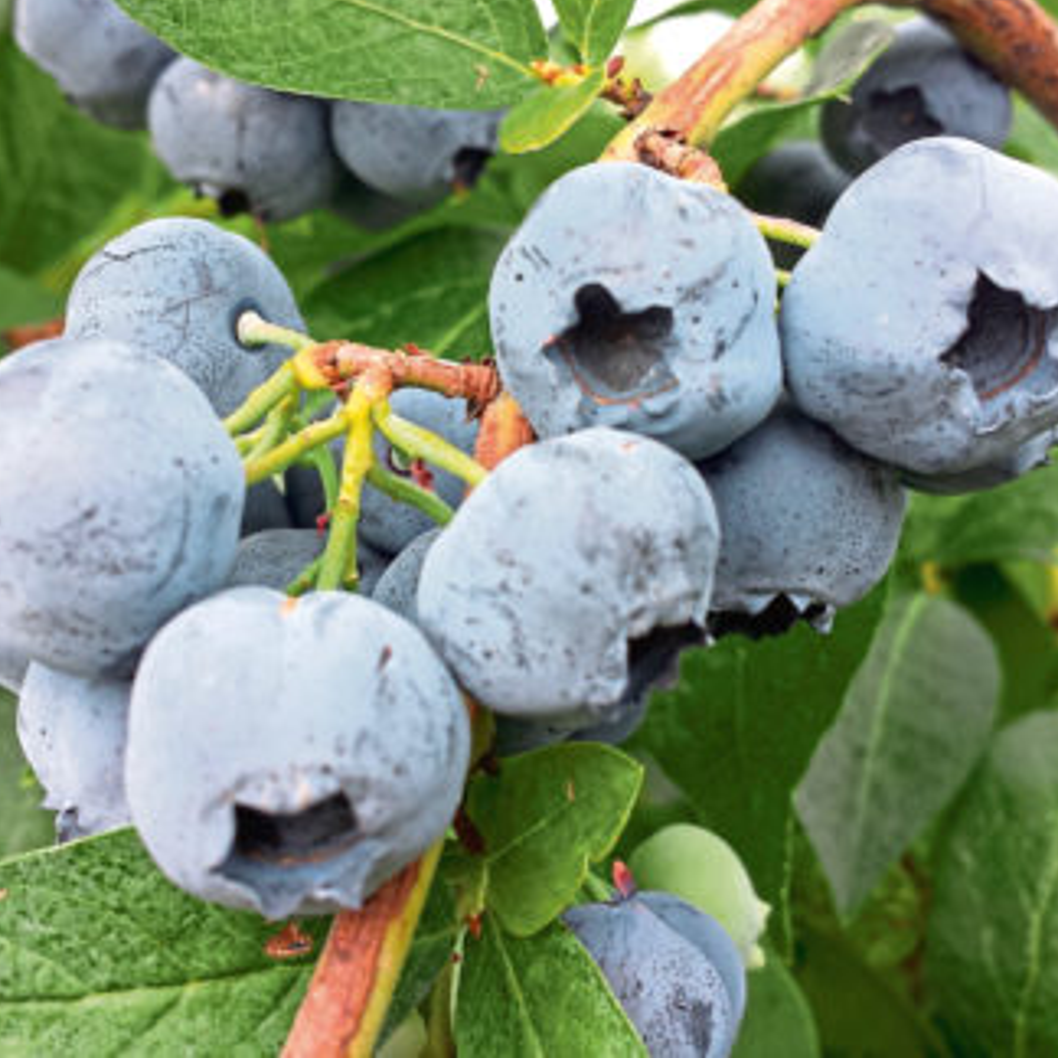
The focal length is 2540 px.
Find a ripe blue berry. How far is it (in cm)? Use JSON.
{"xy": [76, 507], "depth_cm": 11.4}
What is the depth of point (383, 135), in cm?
19.0
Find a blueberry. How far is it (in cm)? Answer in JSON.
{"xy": [948, 308], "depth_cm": 12.2}
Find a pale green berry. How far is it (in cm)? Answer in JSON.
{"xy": [703, 883], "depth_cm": 15.8}
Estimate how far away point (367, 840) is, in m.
0.11
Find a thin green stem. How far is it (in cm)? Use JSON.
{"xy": [351, 494], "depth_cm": 11.9}
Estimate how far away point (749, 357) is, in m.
0.12
